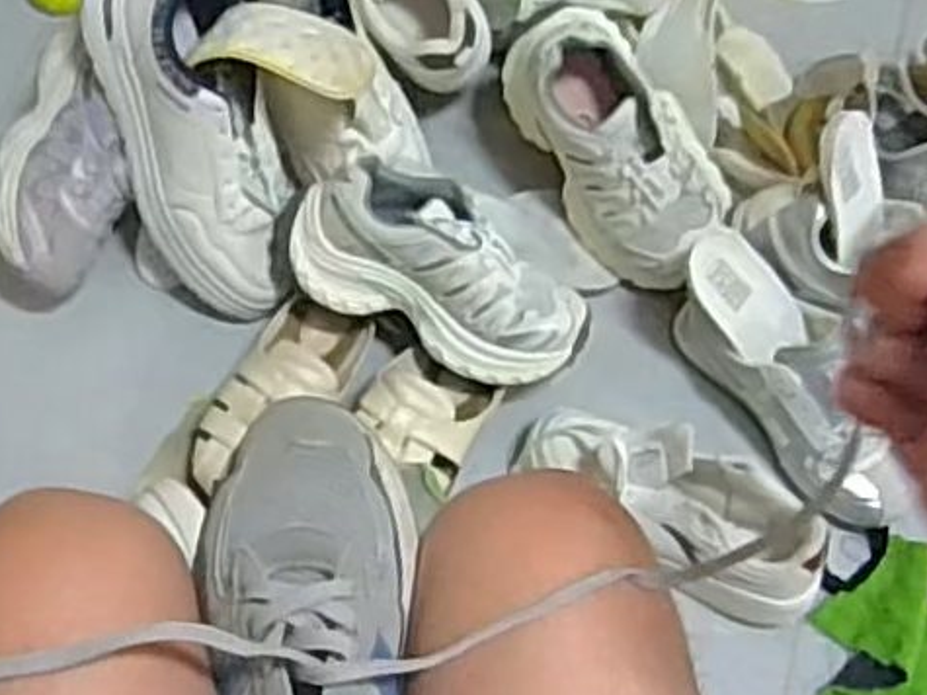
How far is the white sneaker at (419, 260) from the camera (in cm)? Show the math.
Opposite edges: (300, 200), (580, 345)
True size across the line of sight ≈ 25.6 cm
Size in pixels = √((580 − 300)² + (345 − 200)²) = 315 px
Focal length ≈ 1230 px
Depth = focal length × true size ÷ size in pixels = 1230 × 25.6 ÷ 315 = 100.0 cm
